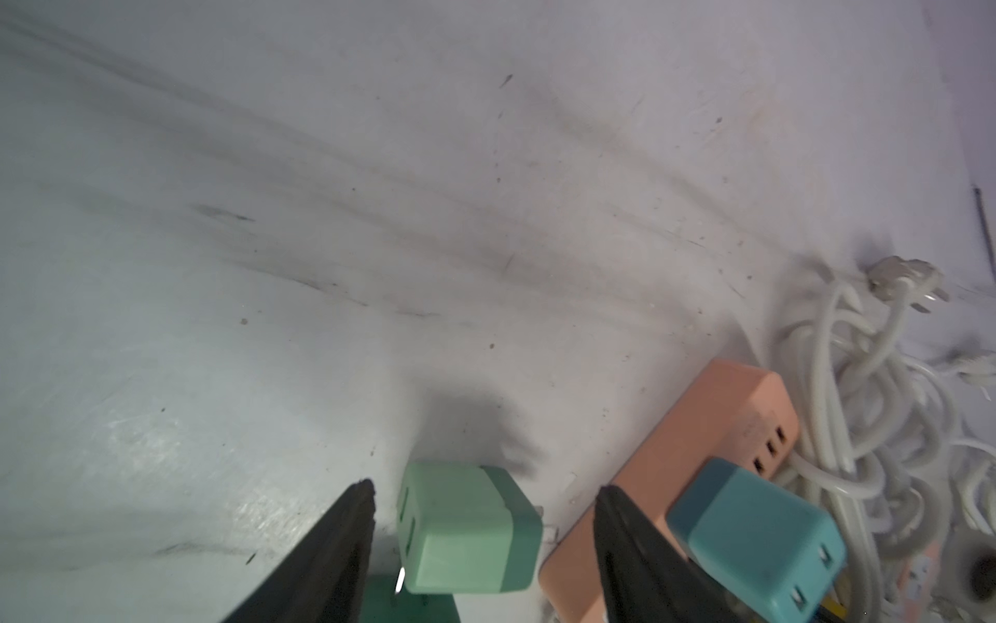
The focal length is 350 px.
[INFO] lateral gap from the fingertips to the light green plug at pixel (468, 528): Left 0.3 inches
[INFO] end effector approach distance the light green plug at pixel (468, 528): 0.4 inches
[INFO] EE-frame vertical error the light green plug at pixel (468, 528): Down 1.0 inches
